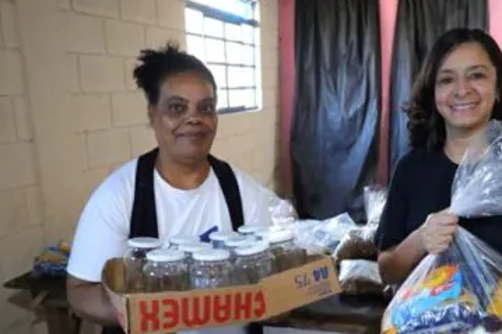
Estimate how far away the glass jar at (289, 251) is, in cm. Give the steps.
Endpoints: (281, 230), (293, 268)
Actual size ≈ 8.5 cm
Size in pixels = √((293 - 281)² + (268 - 230)²) = 40 px
Focal length ≈ 490 px
Distance from the camera = focal length × actual size / size in pixels = 490 × 8.5 / 40 = 104.1 cm
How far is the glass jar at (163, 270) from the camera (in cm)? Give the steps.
Endpoints: (142, 270), (188, 270)
Actual size ≈ 9.1 cm
Size in pixels = 188 - 142 = 46 px
Distance from the camera = focal length × actual size / size in pixels = 490 × 9.1 / 46 = 96.9 cm
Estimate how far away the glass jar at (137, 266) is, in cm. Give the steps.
Endpoints: (145, 237), (139, 291)
Actual size ≈ 11.3 cm
Size in pixels = √((145 - 139)² + (291 - 237)²) = 54 px
Distance from the camera = focal length × actual size / size in pixels = 490 × 11.3 / 54 = 102.5 cm
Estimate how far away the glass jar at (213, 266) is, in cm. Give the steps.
Endpoints: (189, 268), (232, 268)
Actual size ≈ 8.5 cm
Size in pixels = 232 - 189 = 43 px
Distance from the camera = focal length × actual size / size in pixels = 490 × 8.5 / 43 = 96.9 cm
